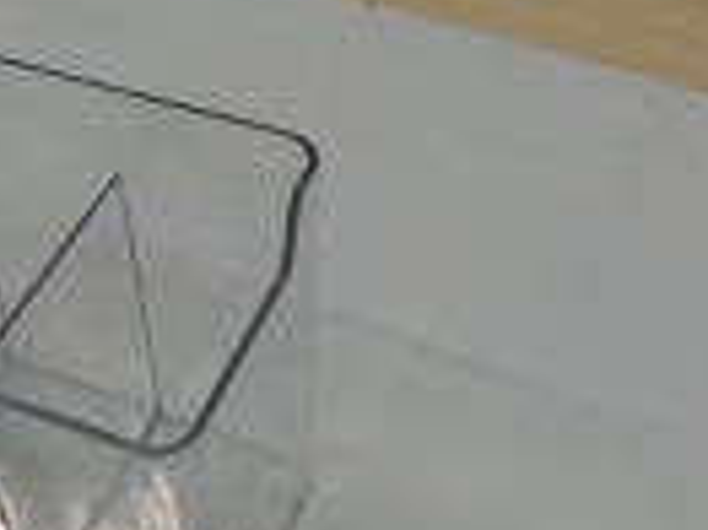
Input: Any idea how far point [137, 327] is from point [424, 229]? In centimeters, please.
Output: 10.5
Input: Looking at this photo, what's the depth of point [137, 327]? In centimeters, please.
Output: 25.3
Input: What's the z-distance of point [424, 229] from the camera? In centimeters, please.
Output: 33.1
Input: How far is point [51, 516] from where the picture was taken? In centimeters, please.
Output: 20.5
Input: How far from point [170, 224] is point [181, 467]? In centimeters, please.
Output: 6.6
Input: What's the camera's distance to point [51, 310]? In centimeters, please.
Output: 21.5
